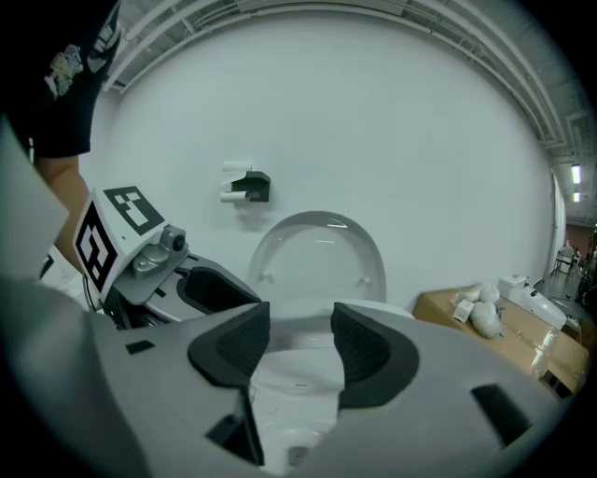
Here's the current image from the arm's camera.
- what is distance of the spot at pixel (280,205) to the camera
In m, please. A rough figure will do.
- 0.55 m
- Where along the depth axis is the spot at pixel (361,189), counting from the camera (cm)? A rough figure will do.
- 51 cm
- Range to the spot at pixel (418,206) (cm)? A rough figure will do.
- 50 cm
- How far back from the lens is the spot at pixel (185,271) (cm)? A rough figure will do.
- 13 cm
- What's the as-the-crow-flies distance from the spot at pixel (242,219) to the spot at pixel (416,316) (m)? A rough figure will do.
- 0.94 m
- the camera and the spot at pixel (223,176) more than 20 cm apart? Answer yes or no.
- Yes
